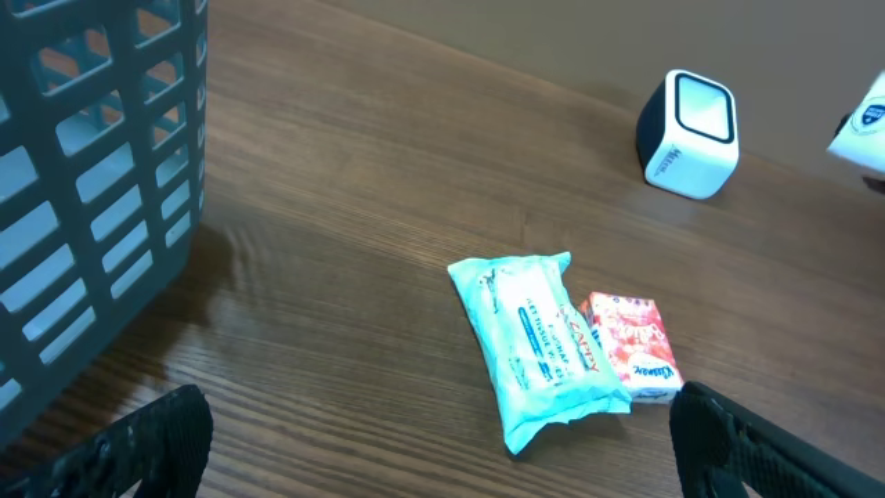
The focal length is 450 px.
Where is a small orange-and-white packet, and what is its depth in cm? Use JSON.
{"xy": [625, 320], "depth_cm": 31.6}
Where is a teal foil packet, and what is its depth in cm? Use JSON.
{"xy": [557, 385], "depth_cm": 25.7}
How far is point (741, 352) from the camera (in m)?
0.37
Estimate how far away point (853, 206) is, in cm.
61.2
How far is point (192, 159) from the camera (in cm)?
22.0
